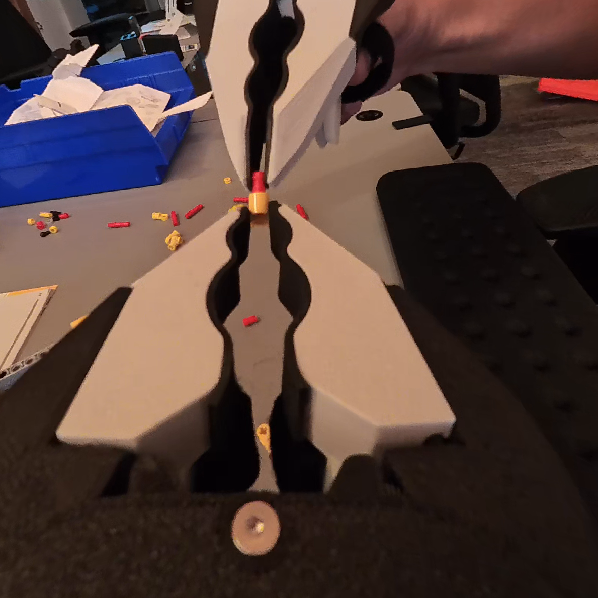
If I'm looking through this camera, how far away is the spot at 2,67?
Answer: The depth is 41.9 inches.
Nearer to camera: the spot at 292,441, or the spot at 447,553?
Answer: Going with the spot at 447,553.
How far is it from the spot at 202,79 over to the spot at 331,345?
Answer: About 32.5 inches.
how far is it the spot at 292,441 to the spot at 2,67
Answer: Around 57.1 inches, point to point.
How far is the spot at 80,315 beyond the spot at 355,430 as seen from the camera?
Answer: It's 9.9 inches farther away.
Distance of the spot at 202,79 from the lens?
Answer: 29.3 inches or so.
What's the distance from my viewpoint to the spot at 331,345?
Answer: Estimated at 3.3 inches.
